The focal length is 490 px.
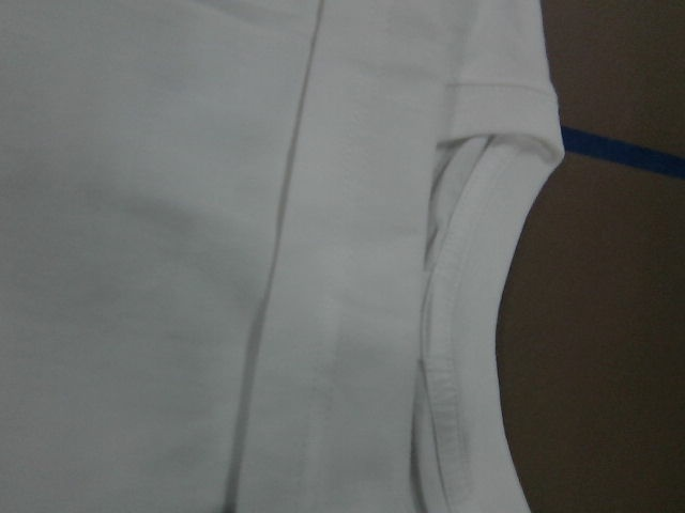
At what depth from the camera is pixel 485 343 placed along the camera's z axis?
169 mm

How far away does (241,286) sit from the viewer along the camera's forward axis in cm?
14.7

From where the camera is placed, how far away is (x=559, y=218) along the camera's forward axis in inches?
7.48

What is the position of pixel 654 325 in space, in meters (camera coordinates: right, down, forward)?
(0.125, 0.028, 0.198)

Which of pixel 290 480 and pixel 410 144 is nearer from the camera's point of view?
pixel 290 480

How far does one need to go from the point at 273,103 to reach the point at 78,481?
4.76 inches

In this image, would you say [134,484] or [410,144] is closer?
[134,484]

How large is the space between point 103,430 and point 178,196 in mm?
67

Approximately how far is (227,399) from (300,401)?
0.070 ft

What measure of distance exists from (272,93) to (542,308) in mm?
122

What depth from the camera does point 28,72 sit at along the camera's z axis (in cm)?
13.6

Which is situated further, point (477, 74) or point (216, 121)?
point (477, 74)

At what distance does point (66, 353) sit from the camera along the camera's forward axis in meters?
0.131

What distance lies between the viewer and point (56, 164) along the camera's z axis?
0.136m

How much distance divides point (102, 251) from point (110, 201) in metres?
0.014

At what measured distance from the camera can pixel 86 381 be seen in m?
0.132

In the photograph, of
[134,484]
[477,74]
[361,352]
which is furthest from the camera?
[477,74]

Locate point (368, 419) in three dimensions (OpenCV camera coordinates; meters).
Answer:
(0.008, 0.051, 0.154)

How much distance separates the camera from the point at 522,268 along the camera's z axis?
182 mm

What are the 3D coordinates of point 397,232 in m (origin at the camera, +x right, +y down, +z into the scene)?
(0.018, -0.008, 0.165)

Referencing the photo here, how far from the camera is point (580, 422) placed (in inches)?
7.13

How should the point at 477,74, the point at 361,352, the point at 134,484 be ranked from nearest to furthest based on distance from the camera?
the point at 134,484 → the point at 361,352 → the point at 477,74

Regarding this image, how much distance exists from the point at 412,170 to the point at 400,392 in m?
0.074
